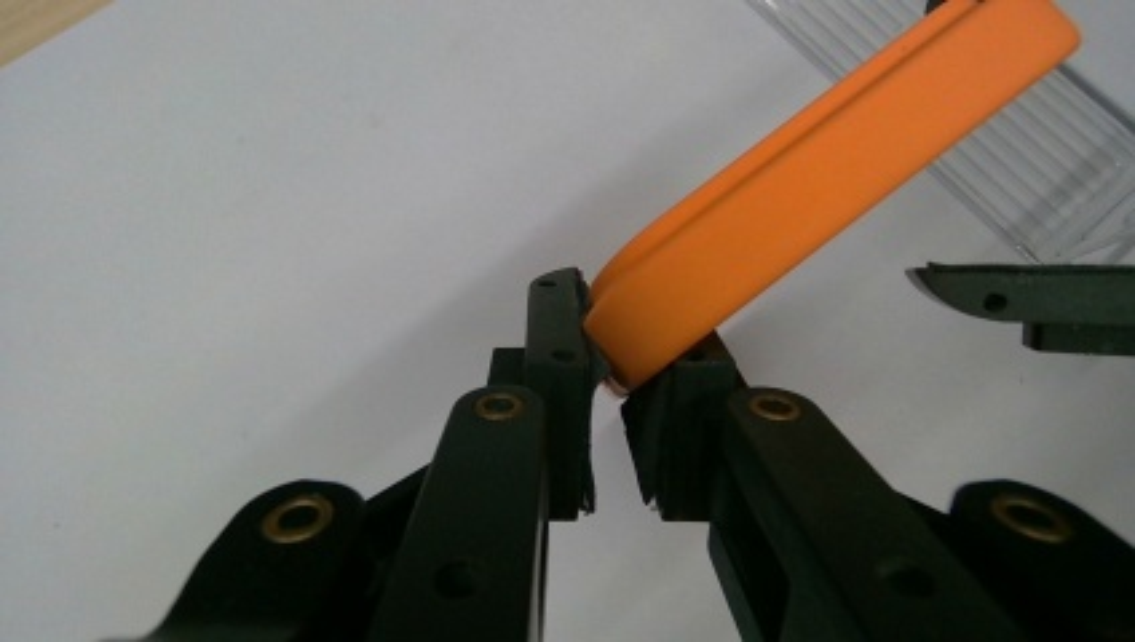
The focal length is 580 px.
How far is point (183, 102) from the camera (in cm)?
28.0
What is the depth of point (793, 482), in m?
0.062
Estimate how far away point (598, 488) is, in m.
0.239
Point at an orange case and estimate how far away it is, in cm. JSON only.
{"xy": [868, 135], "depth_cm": 8.3}
